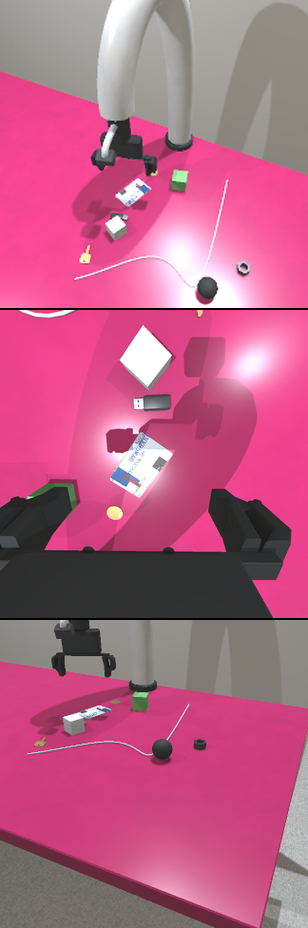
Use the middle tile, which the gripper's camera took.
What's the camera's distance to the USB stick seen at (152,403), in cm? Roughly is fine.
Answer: around 18 centimeters
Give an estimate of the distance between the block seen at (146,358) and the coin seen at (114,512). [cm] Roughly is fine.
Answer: around 21 centimeters
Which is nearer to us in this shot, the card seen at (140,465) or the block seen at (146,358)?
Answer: the block
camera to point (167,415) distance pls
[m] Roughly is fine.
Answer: around 0.20 meters
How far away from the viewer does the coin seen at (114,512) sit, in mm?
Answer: around 243 millimeters
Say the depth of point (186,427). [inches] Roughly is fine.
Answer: around 8 inches
